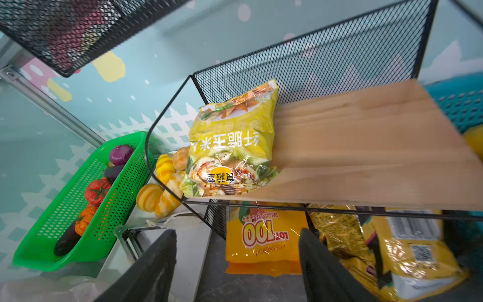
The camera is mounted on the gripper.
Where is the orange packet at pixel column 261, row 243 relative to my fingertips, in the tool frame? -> right: 0.036 m / down: 0.141 m / forward: 0.096 m
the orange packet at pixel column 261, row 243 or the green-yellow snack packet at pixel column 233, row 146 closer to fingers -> green-yellow snack packet
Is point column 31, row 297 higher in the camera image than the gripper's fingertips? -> no
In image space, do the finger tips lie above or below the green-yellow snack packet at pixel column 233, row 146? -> below
